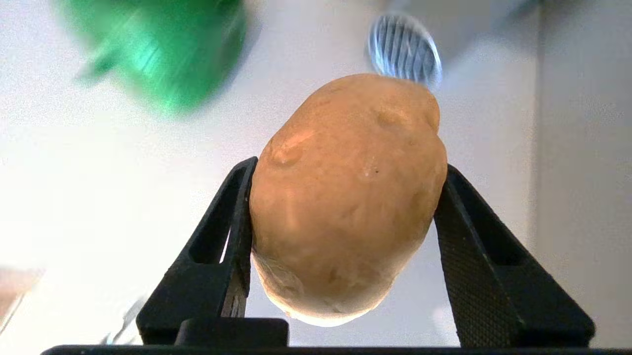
What's the camera depth reading for the spot at (x=450, y=111) in centimeters?
Measured from the camera, the spot at (x=450, y=111) is 22.3 cm away.
Say whether the spot at (x=224, y=93) is located less than 10 cm from the camera that shot this.
No.
Estimate how far from the lens the spot at (x=111, y=79) is. [centimeters]
The distance from the camera to the spot at (x=111, y=79) is 20.7 cm.
Say how far the spot at (x=111, y=79) is from the spot at (x=224, y=93). [centimeters]
The real-world distance between the spot at (x=111, y=79) and the spot at (x=224, y=93) is approximately 7.3 cm.
